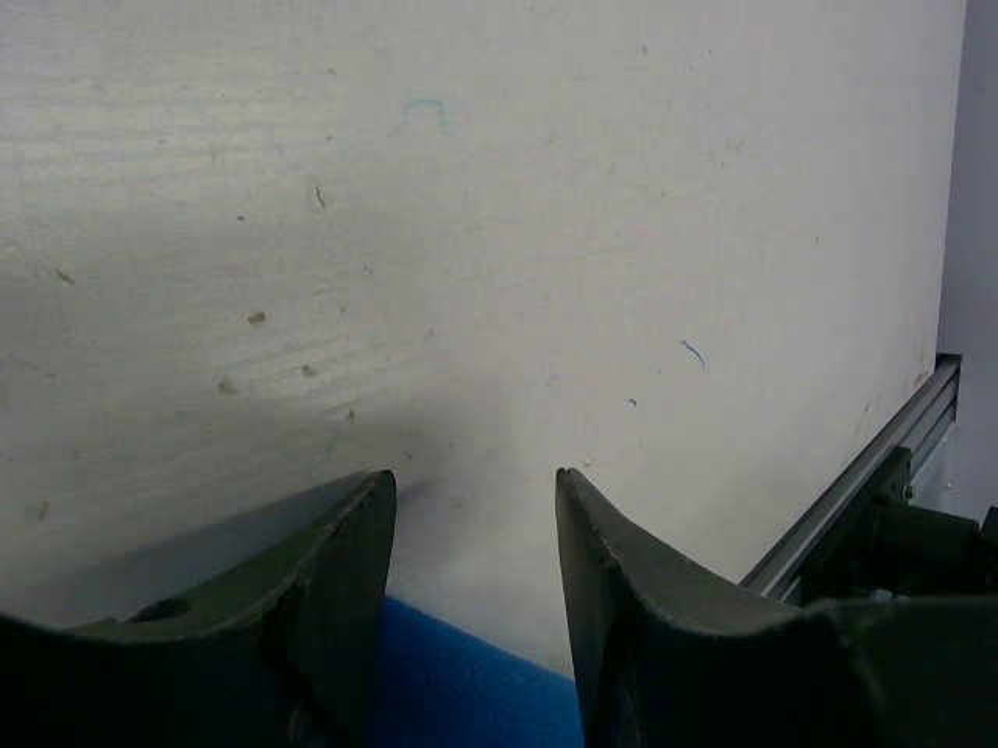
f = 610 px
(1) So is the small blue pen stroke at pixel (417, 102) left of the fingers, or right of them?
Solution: Left
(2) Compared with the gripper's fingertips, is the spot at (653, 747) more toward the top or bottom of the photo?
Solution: Bottom
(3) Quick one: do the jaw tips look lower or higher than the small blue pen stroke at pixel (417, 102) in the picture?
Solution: Lower
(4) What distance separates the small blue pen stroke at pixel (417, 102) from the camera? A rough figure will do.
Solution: Roughly 6 in
